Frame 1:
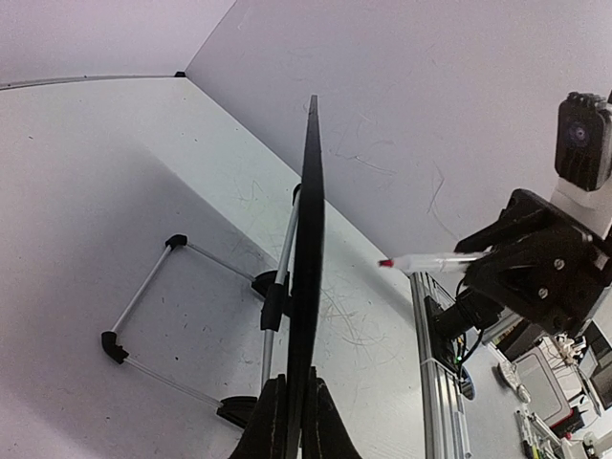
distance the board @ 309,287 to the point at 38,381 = 8 inches
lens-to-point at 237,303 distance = 13 inches
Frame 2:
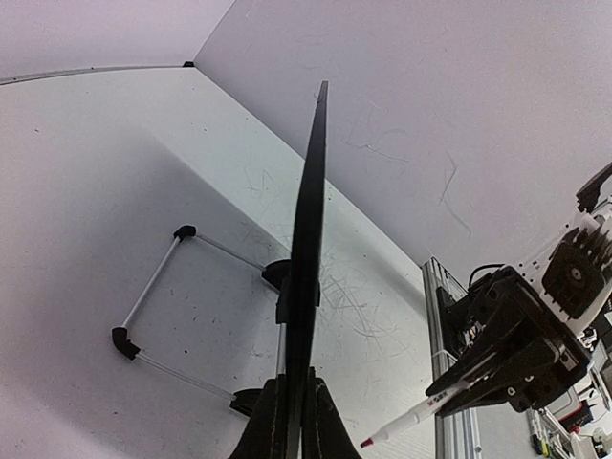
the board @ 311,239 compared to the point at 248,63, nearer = the board @ 311,239
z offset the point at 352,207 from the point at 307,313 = 24 inches
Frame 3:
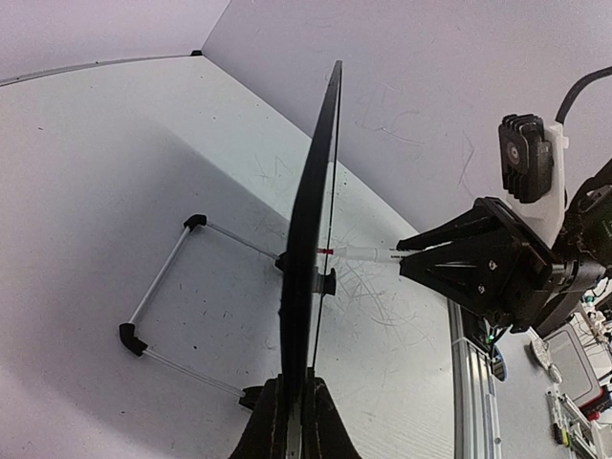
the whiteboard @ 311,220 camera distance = 3 inches
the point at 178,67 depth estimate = 21 inches
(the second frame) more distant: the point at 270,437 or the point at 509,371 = the point at 509,371
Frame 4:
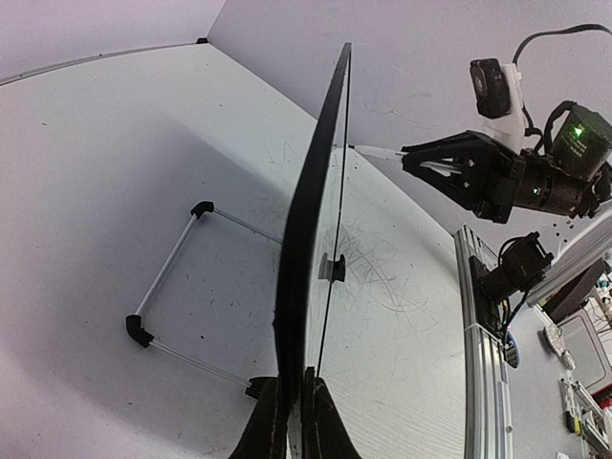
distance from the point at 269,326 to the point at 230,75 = 20 inches
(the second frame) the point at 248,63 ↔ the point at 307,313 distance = 28 inches
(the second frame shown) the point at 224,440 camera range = 8 inches
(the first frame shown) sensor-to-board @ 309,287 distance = 3 inches
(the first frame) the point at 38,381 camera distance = 6 inches
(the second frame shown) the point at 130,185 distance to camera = 13 inches
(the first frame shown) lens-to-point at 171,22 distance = 20 inches
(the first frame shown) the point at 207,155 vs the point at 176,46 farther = the point at 176,46
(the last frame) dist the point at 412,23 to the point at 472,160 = 17 inches
